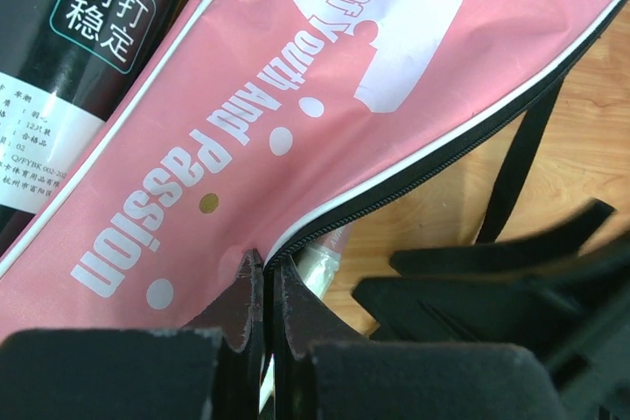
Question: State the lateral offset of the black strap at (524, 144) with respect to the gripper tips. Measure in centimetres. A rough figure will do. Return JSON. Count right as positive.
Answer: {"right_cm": 20}

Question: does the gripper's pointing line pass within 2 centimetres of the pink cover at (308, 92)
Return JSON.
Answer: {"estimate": false}

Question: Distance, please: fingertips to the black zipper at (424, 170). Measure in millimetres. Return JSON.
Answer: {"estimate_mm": 65}

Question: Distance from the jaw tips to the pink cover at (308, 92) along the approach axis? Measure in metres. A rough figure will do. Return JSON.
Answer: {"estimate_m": 0.06}

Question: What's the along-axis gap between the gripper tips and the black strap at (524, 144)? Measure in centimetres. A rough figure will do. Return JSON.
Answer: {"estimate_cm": 15}

